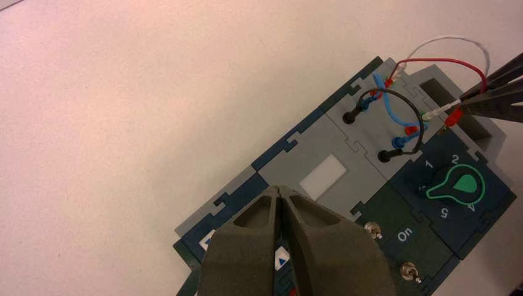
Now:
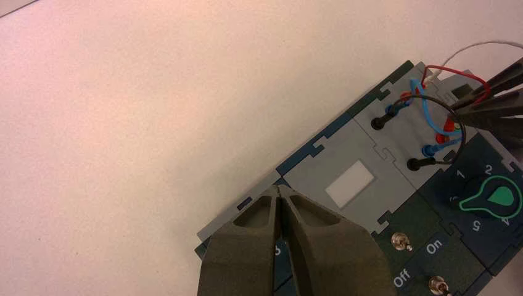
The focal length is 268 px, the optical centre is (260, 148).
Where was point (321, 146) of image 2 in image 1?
[295, 141]
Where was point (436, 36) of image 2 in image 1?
[409, 32]
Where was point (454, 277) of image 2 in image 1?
[424, 263]
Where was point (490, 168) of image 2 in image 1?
[456, 157]
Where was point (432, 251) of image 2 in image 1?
[403, 238]
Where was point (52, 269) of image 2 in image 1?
[33, 271]
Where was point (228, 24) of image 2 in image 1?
[206, 25]
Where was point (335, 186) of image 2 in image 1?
[309, 179]
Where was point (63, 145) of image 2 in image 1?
[43, 148]
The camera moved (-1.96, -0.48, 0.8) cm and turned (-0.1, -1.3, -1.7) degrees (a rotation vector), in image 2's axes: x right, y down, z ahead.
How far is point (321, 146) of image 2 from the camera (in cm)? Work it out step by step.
Same point in image 1: (295, 141)
Lens distortion: small
Without the rotation = (295, 141) rotated by (0.1, 1.3, 1.7) degrees = (301, 142)
Disparity in x = 301 - 321 = -20 px
Pixels from centre = 301 - 260 = 41 px
Depth = (focal length · move right - pixels from centre · move ahead) / disparity = (268 · (-1.96) - 41 · 0.8) / (-20) = (-525.28 - 32.8) / (-20) = -558.08 / (-20) = 27.9 cm
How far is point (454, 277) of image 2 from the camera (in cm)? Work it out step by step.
Same point in image 1: (424, 263)
Lens distortion: small
Without the rotation = (424, 263) rotated by (0.1, 1.3, 1.7) degrees = (429, 269)
Disparity in x = 429 - 454 = -25 px
Pixels from centre = 429 - 260 = 169 px
Depth = (focal length · move right - pixels from centre · move ahead) / disparity = (268 · (-1.96) - 169 · 0.8) / (-25) = (-525.28 - 135.2) / (-25) = -660.48 / (-25) = 26.4 cm
